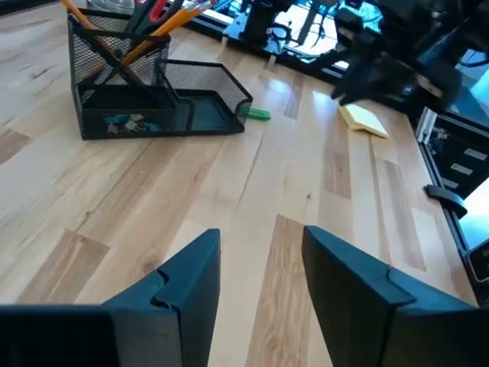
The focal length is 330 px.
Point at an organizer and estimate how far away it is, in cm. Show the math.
Location: (157, 97)
Endpoints: (71, 75), (225, 69)
Size in the image = √((225 - 71)² + (75 - 69)²) = 154 px
Physical size ≈ 21.1 cm
Distance = focal length · physical size / size in the image = 330 · 21.1 / 154 = 45.2 cm
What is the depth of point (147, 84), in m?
0.419
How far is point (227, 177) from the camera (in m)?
0.383
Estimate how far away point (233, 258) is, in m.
0.303
